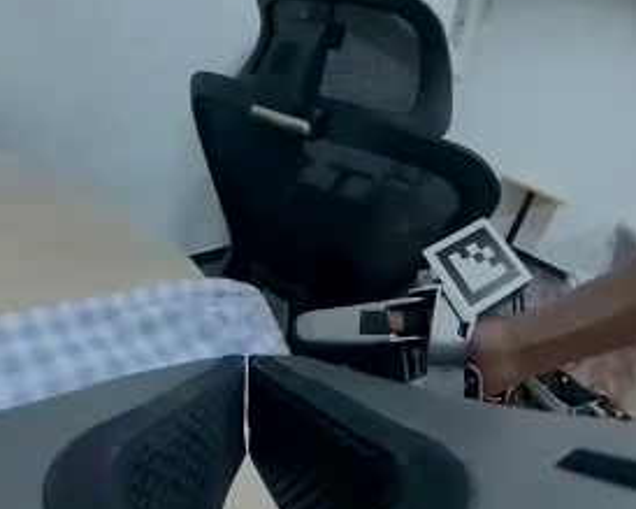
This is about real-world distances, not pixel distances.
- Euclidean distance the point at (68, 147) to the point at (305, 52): 89.3 cm.
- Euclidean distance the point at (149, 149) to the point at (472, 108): 331.4 cm.
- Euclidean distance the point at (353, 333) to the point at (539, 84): 372.1 cm.
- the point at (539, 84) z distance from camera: 292.2 cm.
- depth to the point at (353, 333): 29.9 cm.
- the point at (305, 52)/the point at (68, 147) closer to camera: The point at (305, 52).
